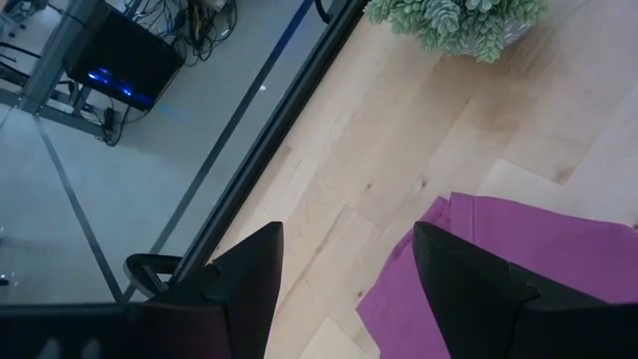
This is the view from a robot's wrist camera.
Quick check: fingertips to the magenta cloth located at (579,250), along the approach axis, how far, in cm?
6.7
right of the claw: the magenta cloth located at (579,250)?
yes
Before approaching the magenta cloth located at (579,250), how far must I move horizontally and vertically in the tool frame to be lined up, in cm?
right by 14.1 and down by 4.7
